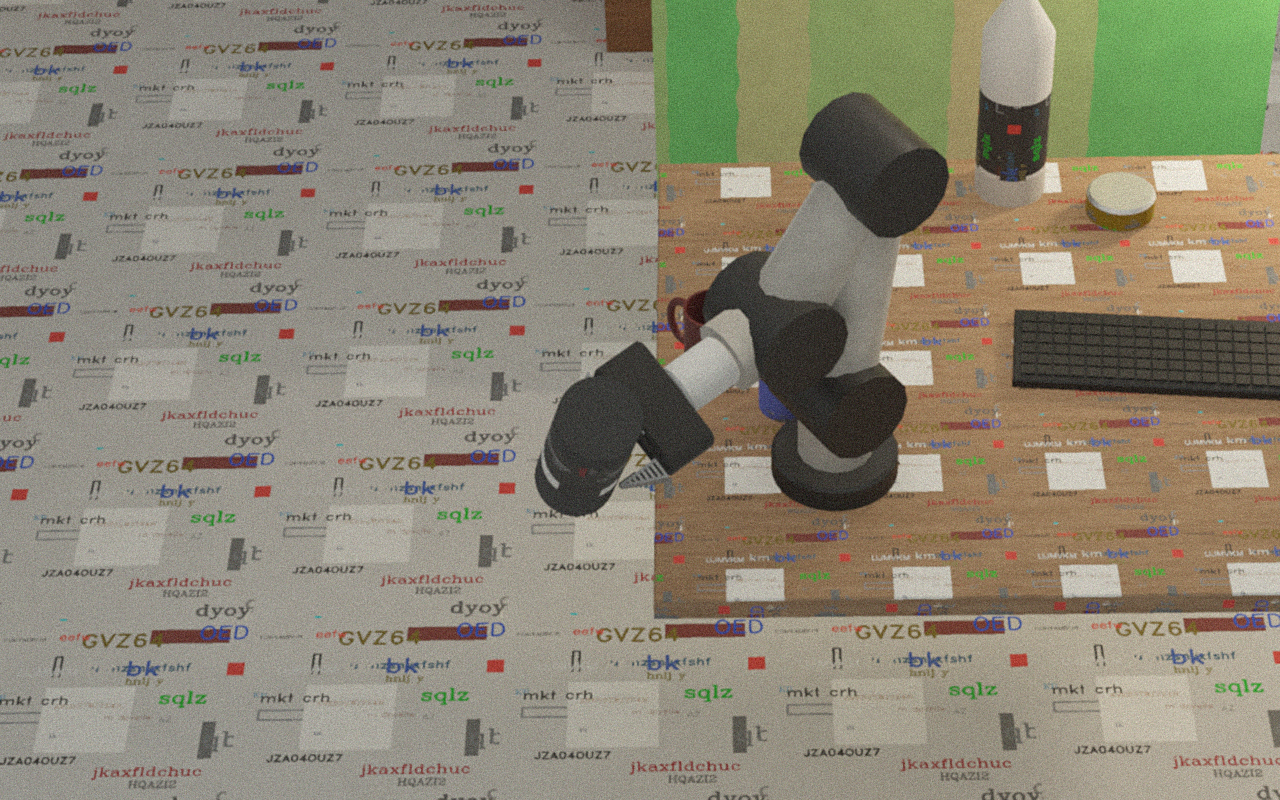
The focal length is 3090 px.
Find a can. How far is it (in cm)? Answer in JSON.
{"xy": [1120, 202], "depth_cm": 379.6}
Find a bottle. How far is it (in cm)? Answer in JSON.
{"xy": [588, 445], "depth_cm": 309.8}
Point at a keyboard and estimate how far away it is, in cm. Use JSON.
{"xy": [1146, 354], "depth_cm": 360.7}
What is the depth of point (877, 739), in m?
4.06
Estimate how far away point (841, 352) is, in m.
3.32
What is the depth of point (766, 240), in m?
3.82
